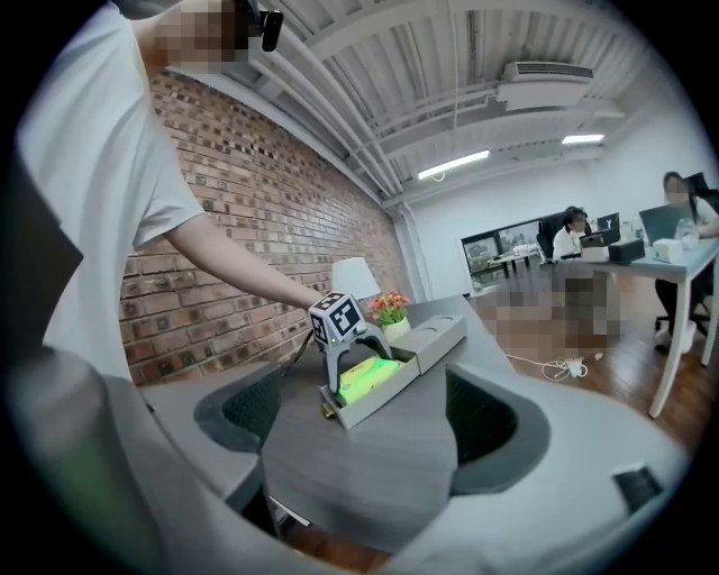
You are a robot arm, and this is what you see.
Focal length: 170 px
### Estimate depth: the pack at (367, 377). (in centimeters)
Around 30.8 centimeters.

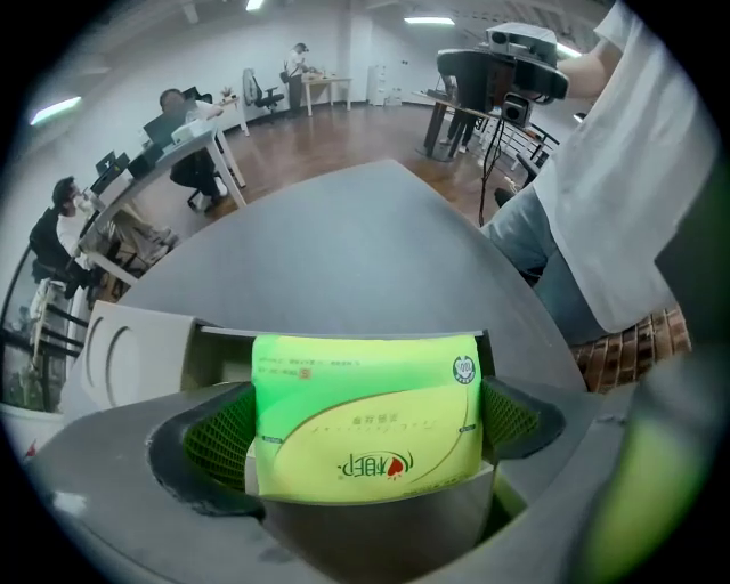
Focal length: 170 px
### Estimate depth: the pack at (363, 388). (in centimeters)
Around 7.6 centimeters.

